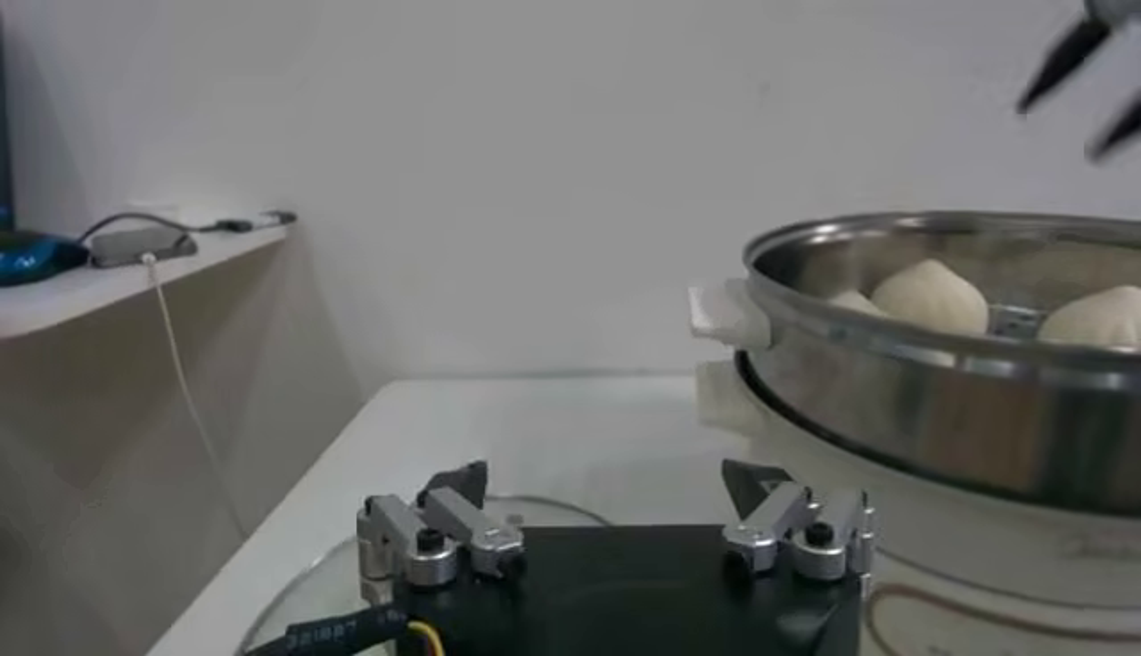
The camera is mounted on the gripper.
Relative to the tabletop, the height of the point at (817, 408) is 16.4 cm.
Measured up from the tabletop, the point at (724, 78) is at 32.9 cm.
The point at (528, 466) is 0.0 cm above the tabletop.
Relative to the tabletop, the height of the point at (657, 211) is 19.4 cm.
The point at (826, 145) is 25.7 cm above the tabletop.
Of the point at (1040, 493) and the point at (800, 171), the point at (800, 171) is higher.
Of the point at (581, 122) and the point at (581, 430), the point at (581, 122) is higher.
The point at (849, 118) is 28.3 cm above the tabletop.
